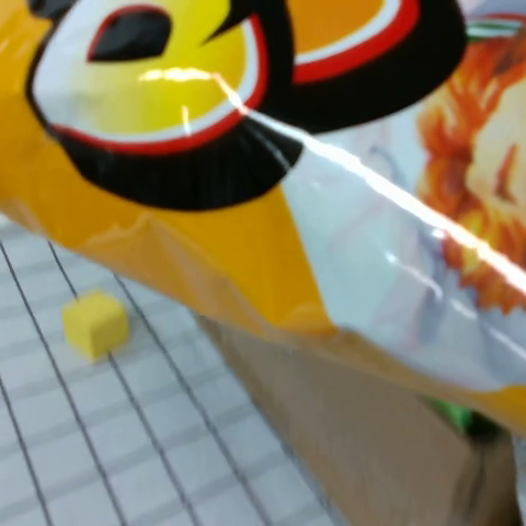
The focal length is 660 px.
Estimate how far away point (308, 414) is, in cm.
44.2
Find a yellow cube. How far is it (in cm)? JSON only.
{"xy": [96, 323], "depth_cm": 51.2}
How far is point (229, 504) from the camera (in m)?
0.434
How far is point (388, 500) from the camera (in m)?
0.393
